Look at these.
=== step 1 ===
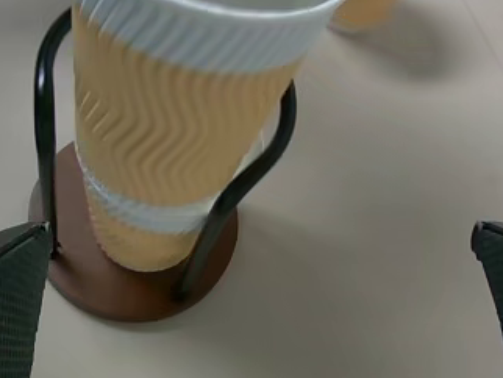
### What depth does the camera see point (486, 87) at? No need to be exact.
42 centimeters

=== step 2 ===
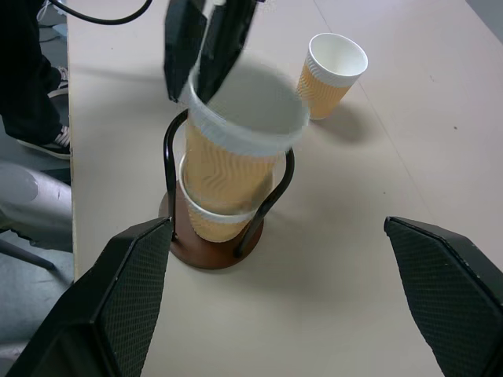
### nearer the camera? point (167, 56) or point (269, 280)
point (167, 56)

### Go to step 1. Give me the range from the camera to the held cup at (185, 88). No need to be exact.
15 centimeters

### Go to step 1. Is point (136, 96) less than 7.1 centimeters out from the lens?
no

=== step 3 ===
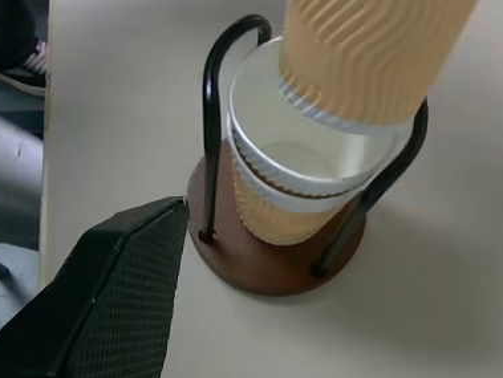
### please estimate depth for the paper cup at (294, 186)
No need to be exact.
20 centimeters

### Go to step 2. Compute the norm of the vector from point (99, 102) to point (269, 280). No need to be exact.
27 centimeters

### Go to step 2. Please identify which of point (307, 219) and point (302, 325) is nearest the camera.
point (302, 325)

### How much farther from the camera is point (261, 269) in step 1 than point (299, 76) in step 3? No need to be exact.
16 centimeters

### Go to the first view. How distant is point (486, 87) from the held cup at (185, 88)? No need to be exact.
33 centimeters

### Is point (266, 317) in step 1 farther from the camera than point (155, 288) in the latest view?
yes

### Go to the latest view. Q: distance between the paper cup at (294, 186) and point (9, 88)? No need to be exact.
110 centimeters

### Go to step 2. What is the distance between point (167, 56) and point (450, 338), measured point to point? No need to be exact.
17 centimeters

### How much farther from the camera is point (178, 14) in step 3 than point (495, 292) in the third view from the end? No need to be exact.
26 centimeters

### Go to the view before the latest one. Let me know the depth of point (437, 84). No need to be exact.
51 centimeters

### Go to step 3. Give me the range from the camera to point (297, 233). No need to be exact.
26 centimeters

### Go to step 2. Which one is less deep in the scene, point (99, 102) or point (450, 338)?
point (450, 338)

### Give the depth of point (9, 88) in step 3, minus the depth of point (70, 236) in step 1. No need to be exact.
85 centimeters

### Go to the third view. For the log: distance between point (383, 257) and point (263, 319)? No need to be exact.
8 centimeters

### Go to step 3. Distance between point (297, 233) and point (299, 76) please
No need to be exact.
11 centimeters

